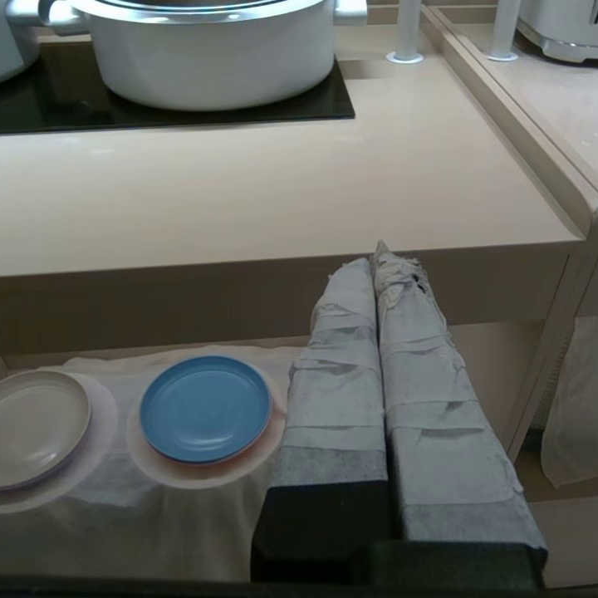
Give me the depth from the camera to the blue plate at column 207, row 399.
81cm from the camera.
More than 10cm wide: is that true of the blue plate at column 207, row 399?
yes
